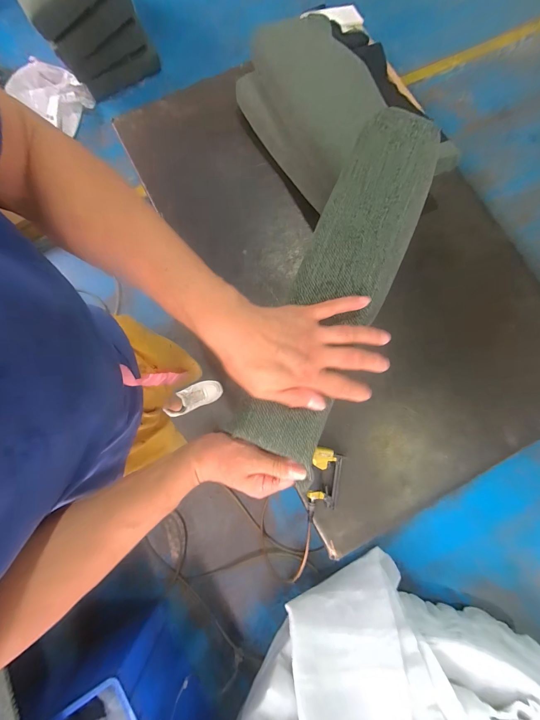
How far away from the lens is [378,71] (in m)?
1.083

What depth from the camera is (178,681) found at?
0.935m

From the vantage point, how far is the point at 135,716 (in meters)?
0.818

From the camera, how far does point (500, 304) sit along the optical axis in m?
1.031

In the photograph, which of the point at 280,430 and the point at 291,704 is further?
the point at 291,704

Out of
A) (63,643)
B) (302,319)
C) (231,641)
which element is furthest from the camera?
(231,641)

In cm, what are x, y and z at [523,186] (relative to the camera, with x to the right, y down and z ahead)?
(130.3, -89.3, 144.9)

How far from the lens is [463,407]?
0.996 m

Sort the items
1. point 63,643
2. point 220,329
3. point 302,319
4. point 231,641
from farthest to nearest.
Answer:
point 231,641 → point 63,643 → point 302,319 → point 220,329

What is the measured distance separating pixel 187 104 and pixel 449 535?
213.2 cm

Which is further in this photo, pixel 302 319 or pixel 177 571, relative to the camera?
pixel 177 571

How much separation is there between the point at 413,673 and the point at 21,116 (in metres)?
1.506

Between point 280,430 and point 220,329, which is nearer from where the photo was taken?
point 220,329

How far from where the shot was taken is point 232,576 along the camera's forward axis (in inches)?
46.26

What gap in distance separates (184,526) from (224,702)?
0.588 meters

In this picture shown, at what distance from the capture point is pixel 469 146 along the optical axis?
1.671m

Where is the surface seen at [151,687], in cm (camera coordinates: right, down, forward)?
(-37.7, 104.0, 89.6)

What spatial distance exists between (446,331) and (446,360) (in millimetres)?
114

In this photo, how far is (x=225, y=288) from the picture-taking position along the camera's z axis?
0.259m

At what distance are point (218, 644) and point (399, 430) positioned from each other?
1.061m

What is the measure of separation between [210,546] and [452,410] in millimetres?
1098

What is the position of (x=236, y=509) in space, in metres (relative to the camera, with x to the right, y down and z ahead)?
(-0.142, 0.635, 1.199)

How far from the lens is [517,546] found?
112.7cm
